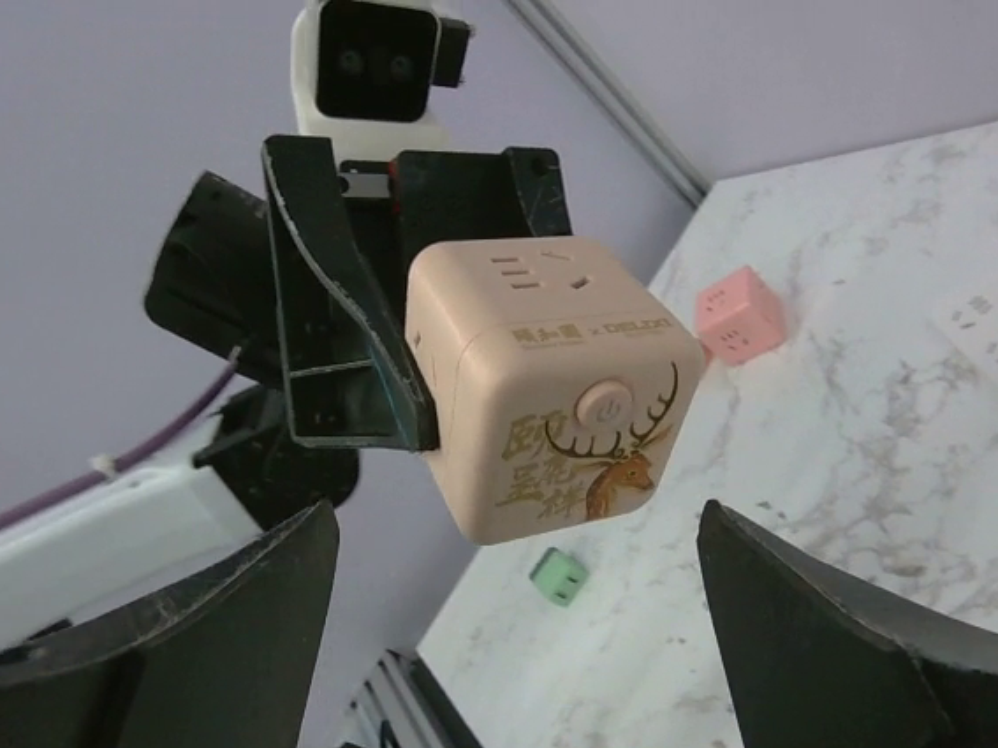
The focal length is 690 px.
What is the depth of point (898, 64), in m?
0.603
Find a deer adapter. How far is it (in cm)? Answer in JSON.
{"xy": [562, 374], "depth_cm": 14.3}
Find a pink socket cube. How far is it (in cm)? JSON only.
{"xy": [738, 315], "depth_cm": 61.7}
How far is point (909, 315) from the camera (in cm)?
54.3
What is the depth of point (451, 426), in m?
0.159
